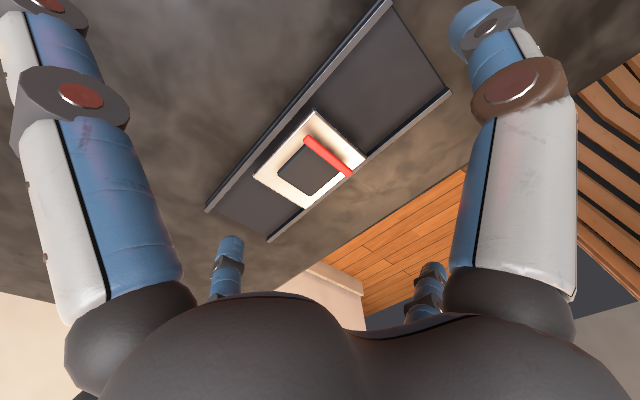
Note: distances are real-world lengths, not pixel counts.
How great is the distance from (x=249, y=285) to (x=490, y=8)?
1.439 feet

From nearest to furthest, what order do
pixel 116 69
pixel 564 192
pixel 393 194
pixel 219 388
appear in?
pixel 219 388 → pixel 564 192 → pixel 116 69 → pixel 393 194

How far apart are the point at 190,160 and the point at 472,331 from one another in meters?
0.27

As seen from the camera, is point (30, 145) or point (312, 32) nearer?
point (30, 145)

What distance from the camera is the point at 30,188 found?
0.05 metres

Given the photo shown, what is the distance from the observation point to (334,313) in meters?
1.68

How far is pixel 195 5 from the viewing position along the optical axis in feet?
0.55

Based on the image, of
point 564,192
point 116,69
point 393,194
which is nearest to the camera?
point 564,192

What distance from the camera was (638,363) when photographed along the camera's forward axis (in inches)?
97.05

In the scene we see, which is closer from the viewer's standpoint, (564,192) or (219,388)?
(219,388)

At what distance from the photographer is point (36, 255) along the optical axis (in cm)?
34.0

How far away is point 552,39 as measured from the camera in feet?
0.64

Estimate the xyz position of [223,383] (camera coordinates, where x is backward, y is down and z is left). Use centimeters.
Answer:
(-2.6, 2.0, 1.0)

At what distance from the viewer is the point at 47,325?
0.75 meters

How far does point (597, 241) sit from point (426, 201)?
0.89 metres

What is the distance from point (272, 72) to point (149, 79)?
100 millimetres

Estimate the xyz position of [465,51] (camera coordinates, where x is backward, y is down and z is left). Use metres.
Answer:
(-0.097, -0.059, -0.058)

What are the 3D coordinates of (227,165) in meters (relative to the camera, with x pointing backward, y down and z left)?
(-0.257, -0.036, 0.098)

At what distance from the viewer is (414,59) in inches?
7.52

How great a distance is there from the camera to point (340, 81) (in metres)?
0.20

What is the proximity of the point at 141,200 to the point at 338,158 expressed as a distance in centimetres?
18.0

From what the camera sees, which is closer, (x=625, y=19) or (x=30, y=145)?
(x=30, y=145)

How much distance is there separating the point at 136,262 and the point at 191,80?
199mm
